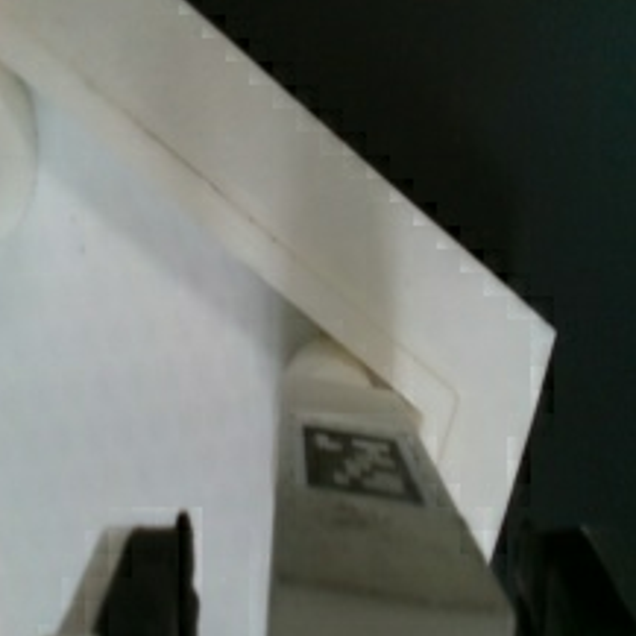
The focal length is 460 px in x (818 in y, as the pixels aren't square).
Input: Give me the direct distance from the point at (467, 285) to the point at (57, 71). [centimetres] Digits only.
Output: 10.6
Input: Give me the direct distance from the point at (353, 168) to the point at (63, 21). [centimetres] Digits only.
Output: 7.2
Input: Give me the direct distance from the point at (145, 441) to the point at (294, 63). [centimetres] Digits only.
Output: 8.1
Input: Tell me the distance from the camera to the point at (467, 285). [centimetres] Digits only.
Output: 12.0
Input: Can you tell how far the point at (353, 168) is from the camera? [centimetres] Digits only.
Output: 11.7
Input: How do the point at (57, 71) and the point at (294, 63) compare, which is closer to the camera?
Output: point at (57, 71)
